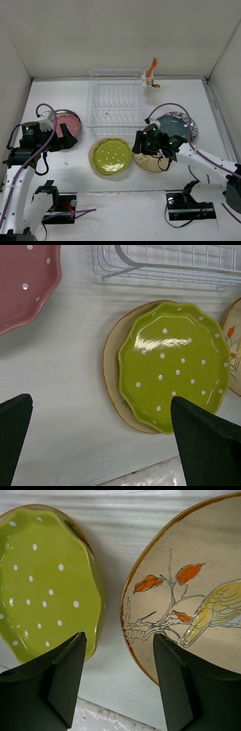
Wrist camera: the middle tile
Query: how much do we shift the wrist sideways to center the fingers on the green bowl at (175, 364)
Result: 10.8 cm to the right
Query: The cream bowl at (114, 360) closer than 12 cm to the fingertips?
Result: no
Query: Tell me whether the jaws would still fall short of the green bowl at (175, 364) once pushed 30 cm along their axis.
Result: no
